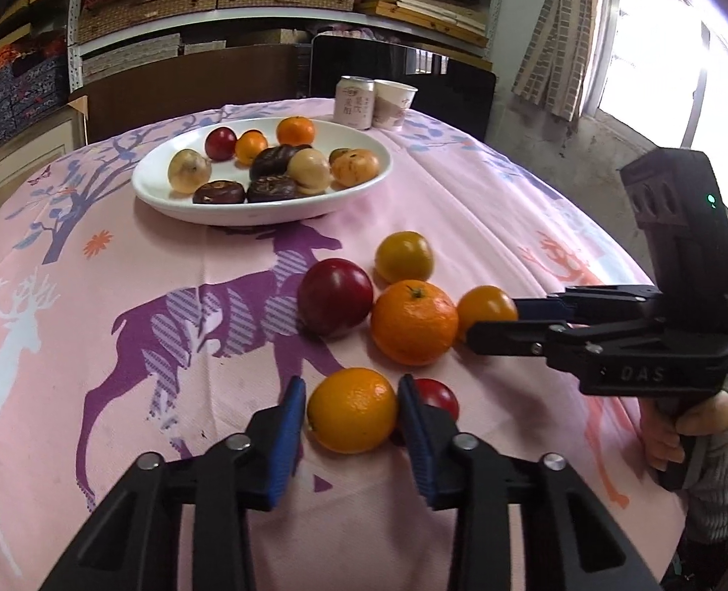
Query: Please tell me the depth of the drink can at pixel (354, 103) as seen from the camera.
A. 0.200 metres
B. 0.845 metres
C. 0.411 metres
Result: C
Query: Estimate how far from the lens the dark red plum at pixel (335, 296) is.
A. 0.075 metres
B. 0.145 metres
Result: B
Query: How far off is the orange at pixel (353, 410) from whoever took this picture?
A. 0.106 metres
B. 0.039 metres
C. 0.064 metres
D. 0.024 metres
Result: A
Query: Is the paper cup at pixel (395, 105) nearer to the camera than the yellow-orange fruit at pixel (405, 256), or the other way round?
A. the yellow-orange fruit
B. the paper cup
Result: A
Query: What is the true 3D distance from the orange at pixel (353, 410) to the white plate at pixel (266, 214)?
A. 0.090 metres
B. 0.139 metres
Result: B
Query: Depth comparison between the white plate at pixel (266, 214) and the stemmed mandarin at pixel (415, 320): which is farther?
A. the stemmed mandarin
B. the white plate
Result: B
